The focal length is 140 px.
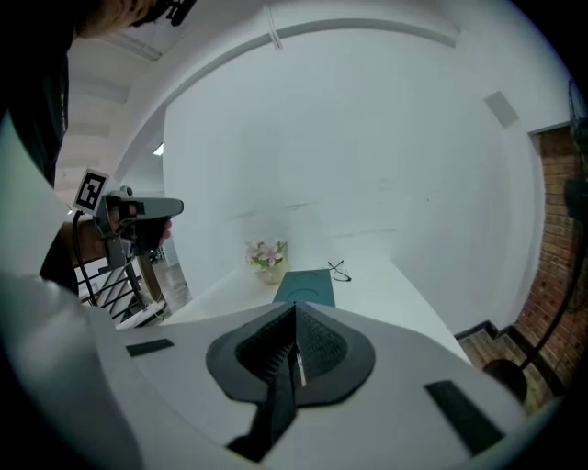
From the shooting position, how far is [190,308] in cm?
42.5

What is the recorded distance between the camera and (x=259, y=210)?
2.149ft

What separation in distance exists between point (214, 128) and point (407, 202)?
105.5cm

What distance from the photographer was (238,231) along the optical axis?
0.708 meters

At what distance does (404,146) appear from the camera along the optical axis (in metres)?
0.434

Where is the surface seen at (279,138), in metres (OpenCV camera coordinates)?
(-0.073, -0.435, 0.555)

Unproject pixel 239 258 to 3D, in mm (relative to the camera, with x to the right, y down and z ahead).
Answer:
(-319, 139, 742)

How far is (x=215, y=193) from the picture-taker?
694 millimetres

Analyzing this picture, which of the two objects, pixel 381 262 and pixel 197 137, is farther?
pixel 197 137

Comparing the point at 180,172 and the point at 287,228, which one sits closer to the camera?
the point at 287,228

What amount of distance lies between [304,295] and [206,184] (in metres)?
0.788

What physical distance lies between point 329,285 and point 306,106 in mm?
733

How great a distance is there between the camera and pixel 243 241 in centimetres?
71.3

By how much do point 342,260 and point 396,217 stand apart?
30.3cm

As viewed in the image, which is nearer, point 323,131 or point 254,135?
point 323,131

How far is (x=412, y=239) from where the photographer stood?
1.653 ft

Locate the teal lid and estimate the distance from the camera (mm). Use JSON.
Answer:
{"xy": [305, 287], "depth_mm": 380}

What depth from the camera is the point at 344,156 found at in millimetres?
511
